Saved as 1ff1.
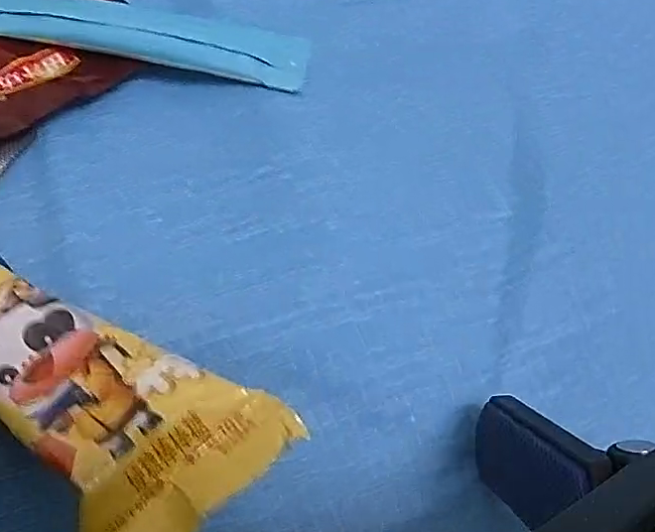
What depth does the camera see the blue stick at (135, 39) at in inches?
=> 7.2 inches.
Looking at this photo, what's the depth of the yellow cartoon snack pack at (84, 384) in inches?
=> 4.1 inches.
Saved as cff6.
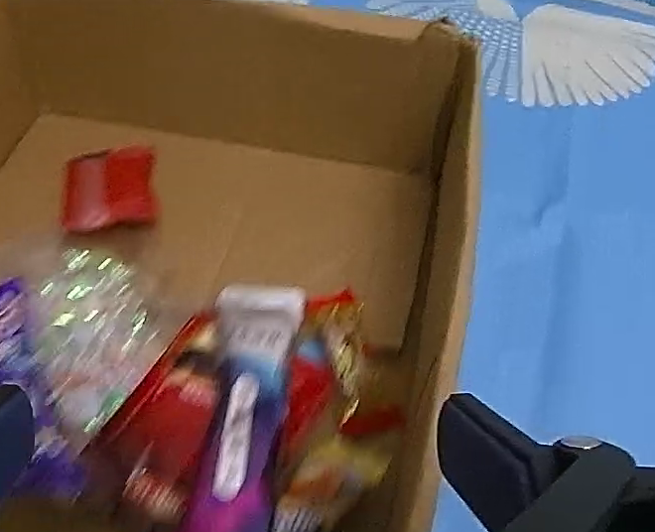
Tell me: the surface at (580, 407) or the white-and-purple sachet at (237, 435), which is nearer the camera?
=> The white-and-purple sachet at (237, 435).
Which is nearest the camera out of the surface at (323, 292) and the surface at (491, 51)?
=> The surface at (323, 292).
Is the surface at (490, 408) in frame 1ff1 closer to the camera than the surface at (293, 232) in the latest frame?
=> Yes.
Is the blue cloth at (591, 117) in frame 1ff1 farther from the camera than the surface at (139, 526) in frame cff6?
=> No.
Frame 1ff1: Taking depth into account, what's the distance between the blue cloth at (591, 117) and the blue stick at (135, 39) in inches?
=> 5.1 inches.
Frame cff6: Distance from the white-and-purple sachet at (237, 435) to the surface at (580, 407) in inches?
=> 7.0 inches.
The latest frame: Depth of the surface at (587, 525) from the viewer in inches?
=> 3.0 inches.
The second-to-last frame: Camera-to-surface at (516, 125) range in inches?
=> 7.7 inches.
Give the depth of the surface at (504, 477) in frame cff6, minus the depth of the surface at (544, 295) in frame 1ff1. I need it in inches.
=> -2.2 inches.
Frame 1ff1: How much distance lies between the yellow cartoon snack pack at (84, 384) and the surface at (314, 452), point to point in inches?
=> 2.1 inches.
